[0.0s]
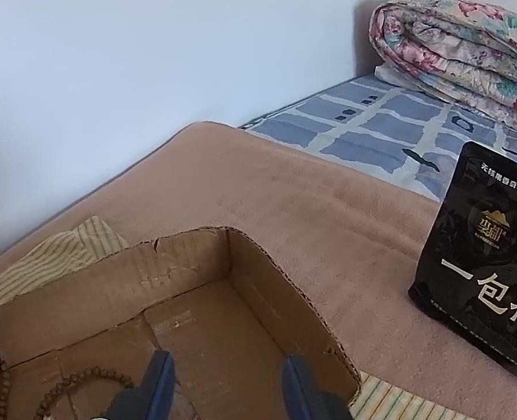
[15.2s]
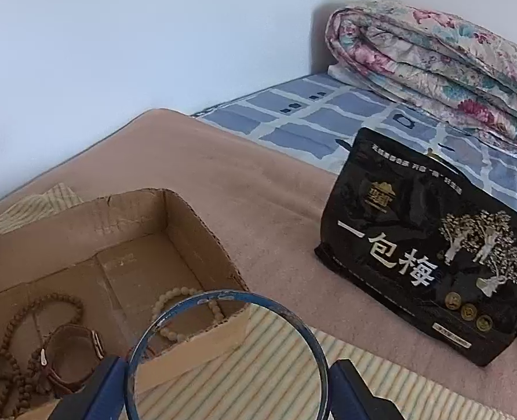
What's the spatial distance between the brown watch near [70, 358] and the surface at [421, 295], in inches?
12.7 in
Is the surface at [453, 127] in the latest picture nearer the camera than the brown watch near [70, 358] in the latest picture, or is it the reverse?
the brown watch near [70, 358] in the latest picture
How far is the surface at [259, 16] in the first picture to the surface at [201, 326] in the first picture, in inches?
22.1 in
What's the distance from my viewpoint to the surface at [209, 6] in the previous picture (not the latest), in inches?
19.4 in
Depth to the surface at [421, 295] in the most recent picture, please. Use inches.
12.4 in
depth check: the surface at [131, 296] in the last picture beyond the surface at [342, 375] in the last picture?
yes
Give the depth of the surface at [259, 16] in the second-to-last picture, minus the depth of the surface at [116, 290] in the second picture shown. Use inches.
11.4 in
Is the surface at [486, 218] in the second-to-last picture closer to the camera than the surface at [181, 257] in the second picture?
yes
